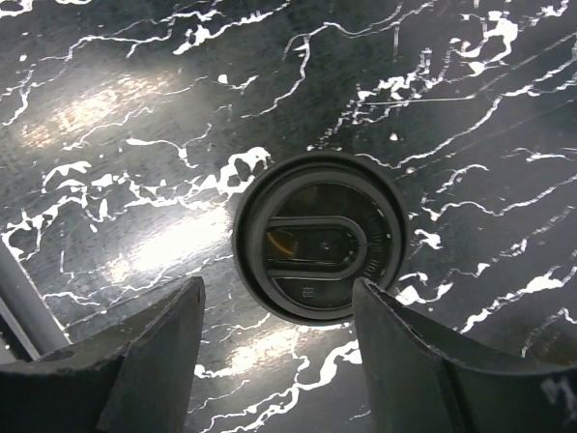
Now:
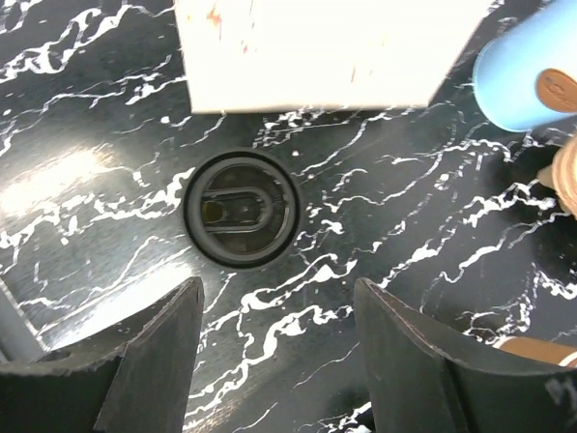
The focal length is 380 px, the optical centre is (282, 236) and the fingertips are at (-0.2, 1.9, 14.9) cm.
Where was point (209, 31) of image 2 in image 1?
out of view
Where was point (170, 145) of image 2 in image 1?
[227, 115]
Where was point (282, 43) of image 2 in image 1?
out of view
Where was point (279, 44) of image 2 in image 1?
out of view
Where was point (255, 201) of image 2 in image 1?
[343, 236]
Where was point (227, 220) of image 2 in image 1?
[298, 260]
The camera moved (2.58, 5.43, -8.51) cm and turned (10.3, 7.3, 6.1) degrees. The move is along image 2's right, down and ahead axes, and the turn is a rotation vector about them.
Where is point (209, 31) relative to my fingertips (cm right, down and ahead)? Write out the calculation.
Match in image 1: out of view, so can't triangulate
Estimated depth ~ 26.5 cm
Right of the camera = (x - centre x) * depth / focal length = (209 - 282) * 26.5 / 380 = -5.1 cm
Down from the camera = (y - centre y) * depth / focal length = (31 - 236) * 26.5 / 380 = -14.3 cm
Offset = (right, down, depth) - fingertips = (-5.1, -14.3, 26.5) - (-0.2, 1.9, 14.9) = (-4.9, -16.2, 11.6) cm
Between the fingers? no
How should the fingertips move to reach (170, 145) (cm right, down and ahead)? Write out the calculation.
Match in image 1: (227, 115)
Lens distortion: small
Without the rotation = (227, 115) rotated by (-10.3, -7.3, -6.1) degrees = (171, 193)
Disparity in y = 193 - 145 = 48 px
Pixels from centre = 193 - 236 = -43 px
Depth = (focal length * move down - pixels from centre * move ahead) / disparity = (380 * 5.43 - (-43) * (-8.51)) / 48 = (2063.4 - 365.93) / 48 = 1697.47 / 48 = 35.4 cm
Right of the camera = (x - centre x) * depth / focal length = (170 - 282) * 35.4 / 380 = -10.4 cm
Down from the camera = (y - centre y) * depth / focal length = (145 - 236) * 35.4 / 380 = -8.5 cm
Offset = (right, down, depth) - fingertips = (-10.4, -8.5, 35.4) - (-0.2, 1.9, 14.9) = (-10.2, -10.4, 20.5) cm
Between the fingers? no
